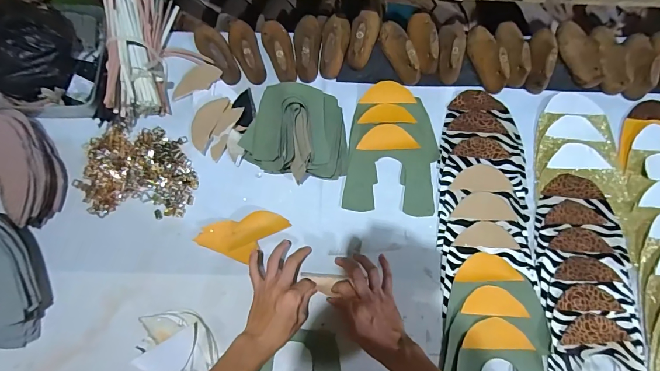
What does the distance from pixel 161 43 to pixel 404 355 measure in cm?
68.1

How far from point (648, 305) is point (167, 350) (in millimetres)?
767

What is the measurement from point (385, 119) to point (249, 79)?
0.267 metres

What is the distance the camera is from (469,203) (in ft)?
1.945

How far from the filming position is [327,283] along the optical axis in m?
0.549

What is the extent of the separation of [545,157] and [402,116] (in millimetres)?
265

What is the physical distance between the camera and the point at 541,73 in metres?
0.617

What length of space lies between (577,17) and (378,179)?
27.92 inches

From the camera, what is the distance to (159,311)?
0.548 m

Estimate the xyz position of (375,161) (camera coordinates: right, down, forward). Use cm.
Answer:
(8.2, -4.3, 61.2)

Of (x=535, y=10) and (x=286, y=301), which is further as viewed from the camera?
(x=535, y=10)

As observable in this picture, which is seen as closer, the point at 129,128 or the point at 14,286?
the point at 14,286

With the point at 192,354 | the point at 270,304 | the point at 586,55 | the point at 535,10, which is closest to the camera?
the point at 270,304

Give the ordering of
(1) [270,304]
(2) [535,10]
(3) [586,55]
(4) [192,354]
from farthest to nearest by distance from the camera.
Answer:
(2) [535,10]
(3) [586,55]
(4) [192,354]
(1) [270,304]

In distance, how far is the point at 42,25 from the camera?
1.737ft

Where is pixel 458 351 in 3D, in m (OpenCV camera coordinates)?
(0.200, 0.259, 0.532)

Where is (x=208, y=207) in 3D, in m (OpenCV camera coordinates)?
(-0.214, 0.038, 0.600)

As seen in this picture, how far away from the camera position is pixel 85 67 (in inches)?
22.82

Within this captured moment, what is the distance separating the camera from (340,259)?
527 millimetres

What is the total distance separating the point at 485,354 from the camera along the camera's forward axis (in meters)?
0.534

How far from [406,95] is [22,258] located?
2.246ft

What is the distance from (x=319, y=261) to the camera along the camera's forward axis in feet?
1.885
